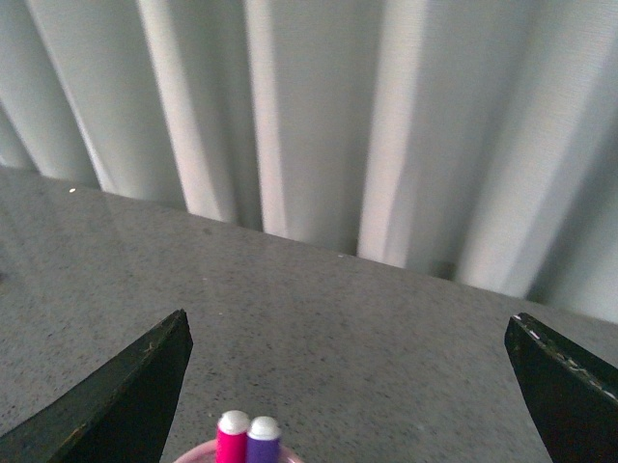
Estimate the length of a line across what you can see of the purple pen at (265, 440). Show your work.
Actual size ≈ 1.5 cm
Edges: (248, 439), (279, 441)
Size in the image = √((279 − 248)² + (441 − 439)²) = 31 px
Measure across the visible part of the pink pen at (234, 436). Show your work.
Actual size ≈ 1.5 cm
Edges: (216, 435), (246, 438)
Size in the image = √((246 − 216)² + (438 − 435)²) = 30 px
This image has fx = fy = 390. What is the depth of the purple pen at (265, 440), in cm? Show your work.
Distance = focal length × actual size ÷ size in the image = 390 × 1.5 ÷ 31 = 18.9 cm
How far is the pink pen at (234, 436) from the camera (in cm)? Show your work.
Distance = focal length × actual size ÷ size in the image = 390 × 1.5 ÷ 30 = 19.5 cm
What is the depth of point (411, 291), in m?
0.420
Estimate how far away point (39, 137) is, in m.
0.565
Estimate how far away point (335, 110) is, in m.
0.405
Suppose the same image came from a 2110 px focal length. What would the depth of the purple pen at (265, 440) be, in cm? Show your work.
Distance = focal length × actual size ÷ size in the image = 2110 × 1.5 ÷ 31 = 102.1 cm
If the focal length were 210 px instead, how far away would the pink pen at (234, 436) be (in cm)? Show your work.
Distance = focal length × actual size ÷ size in the image = 210 × 1.5 ÷ 30 = 10.5 cm
